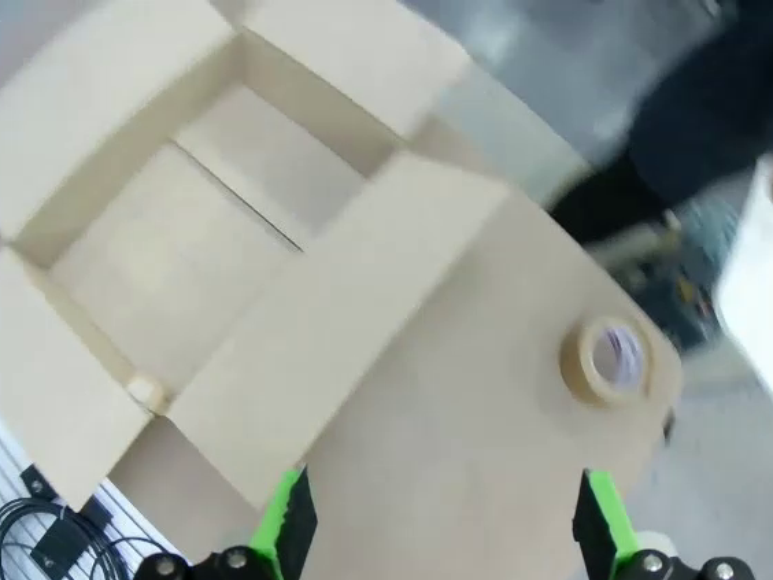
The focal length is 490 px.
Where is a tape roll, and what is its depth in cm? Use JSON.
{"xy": [605, 353], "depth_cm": 58.1}
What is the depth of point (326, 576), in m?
0.473
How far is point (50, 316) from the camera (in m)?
0.353
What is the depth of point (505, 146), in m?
1.677
